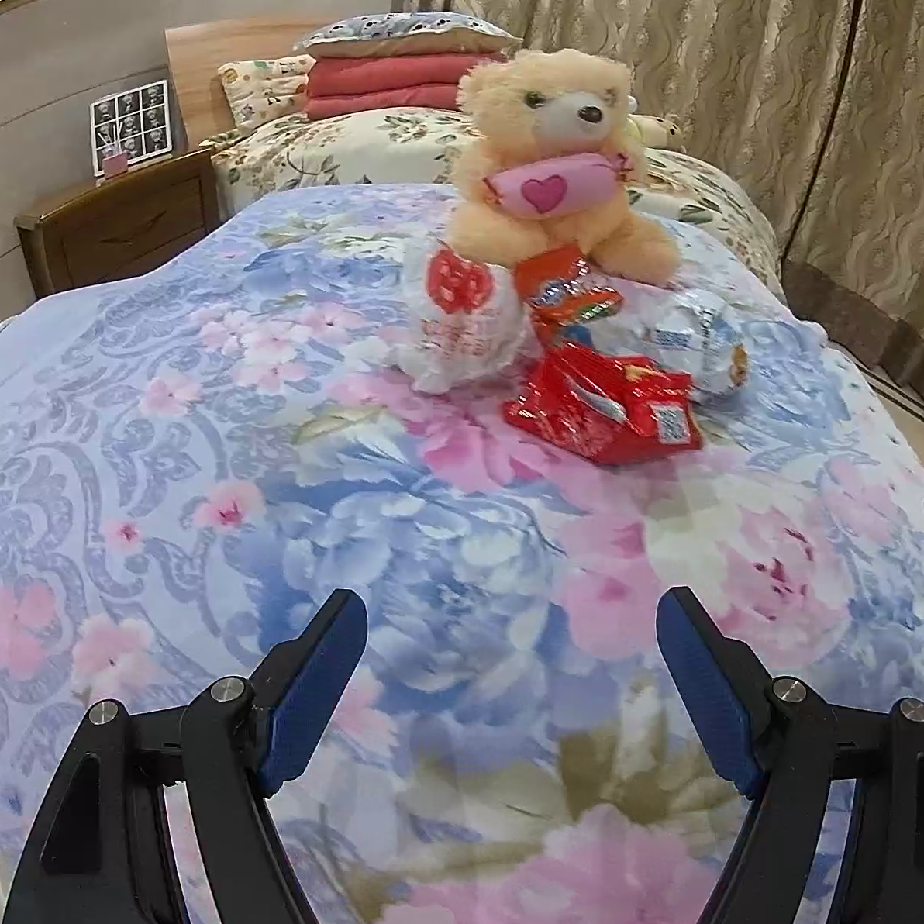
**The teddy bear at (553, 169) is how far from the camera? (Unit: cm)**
Looks like 28.9 centimetres.

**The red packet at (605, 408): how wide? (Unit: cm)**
Close to 4.9 centimetres.

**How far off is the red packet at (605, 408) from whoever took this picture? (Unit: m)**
Roughly 0.194 metres.

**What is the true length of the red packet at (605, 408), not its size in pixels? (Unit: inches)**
Looks like 3.3 inches.

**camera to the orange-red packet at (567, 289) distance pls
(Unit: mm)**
Maybe 252 millimetres.

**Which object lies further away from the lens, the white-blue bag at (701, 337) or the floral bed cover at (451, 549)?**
That's the white-blue bag.

